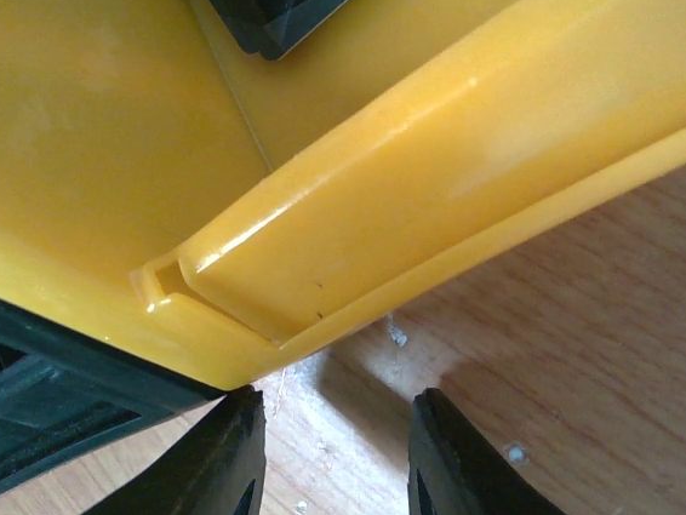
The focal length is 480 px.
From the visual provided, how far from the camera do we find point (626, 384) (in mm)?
83

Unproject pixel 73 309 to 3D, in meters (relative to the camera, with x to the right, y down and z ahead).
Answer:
(-0.032, 0.006, 0.055)

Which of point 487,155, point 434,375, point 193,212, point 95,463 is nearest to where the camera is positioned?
point 487,155

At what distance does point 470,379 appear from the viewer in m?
0.094

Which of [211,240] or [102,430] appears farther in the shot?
[102,430]

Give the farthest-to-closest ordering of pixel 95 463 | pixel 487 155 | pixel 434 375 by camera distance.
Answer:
1. pixel 95 463
2. pixel 434 375
3. pixel 487 155

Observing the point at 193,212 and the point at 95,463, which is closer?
the point at 193,212

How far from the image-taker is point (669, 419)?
81 mm

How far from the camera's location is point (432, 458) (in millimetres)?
78

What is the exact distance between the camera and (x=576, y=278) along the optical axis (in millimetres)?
85

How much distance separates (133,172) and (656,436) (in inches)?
3.73

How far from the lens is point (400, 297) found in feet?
0.207

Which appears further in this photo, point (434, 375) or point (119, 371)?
point (434, 375)

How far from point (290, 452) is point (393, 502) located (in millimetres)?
26

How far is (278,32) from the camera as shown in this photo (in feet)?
0.299

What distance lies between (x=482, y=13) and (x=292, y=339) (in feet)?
0.208

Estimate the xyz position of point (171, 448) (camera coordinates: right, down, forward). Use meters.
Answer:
(-0.024, 0.026, 0.065)

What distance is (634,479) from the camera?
8.4cm

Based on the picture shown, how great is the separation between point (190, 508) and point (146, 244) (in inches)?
1.28

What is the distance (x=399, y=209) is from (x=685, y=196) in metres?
0.054

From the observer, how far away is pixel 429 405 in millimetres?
84

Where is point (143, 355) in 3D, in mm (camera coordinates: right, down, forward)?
(-28, 14, 65)
